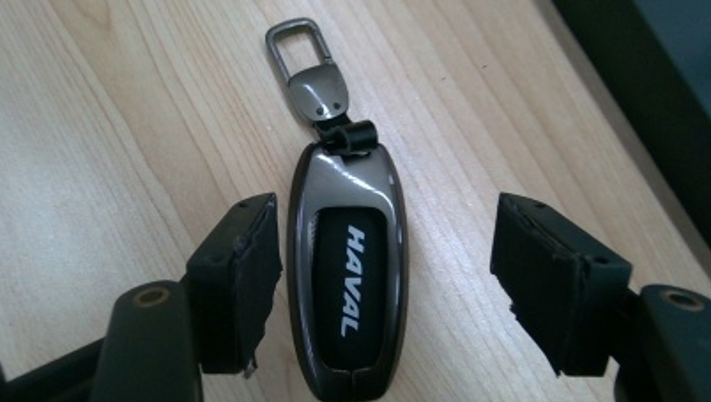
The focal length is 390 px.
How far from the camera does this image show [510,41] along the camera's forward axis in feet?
0.522

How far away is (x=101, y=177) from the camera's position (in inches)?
5.49

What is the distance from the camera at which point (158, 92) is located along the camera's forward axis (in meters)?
0.144

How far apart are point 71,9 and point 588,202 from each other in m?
0.216

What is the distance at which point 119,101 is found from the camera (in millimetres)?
143

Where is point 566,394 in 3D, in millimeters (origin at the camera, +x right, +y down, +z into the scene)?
(81, 74, 147)

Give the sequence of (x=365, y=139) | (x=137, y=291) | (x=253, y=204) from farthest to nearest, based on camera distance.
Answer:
(x=365, y=139)
(x=253, y=204)
(x=137, y=291)

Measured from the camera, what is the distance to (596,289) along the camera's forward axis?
6.8 centimetres

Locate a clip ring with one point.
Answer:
(294,39)

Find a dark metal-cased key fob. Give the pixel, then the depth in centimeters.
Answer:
(349, 287), 12.8 centimeters

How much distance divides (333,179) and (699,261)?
154 mm

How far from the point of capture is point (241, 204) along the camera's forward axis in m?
0.094

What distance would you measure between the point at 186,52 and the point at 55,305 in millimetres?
103

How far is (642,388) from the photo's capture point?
0.200 ft

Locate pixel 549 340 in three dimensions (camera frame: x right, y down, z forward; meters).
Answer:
(0.038, 0.028, 0.076)

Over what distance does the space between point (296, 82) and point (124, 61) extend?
67mm

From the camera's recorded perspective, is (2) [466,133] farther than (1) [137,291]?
Yes

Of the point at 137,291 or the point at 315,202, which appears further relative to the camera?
the point at 315,202

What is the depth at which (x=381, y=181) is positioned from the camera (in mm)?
128
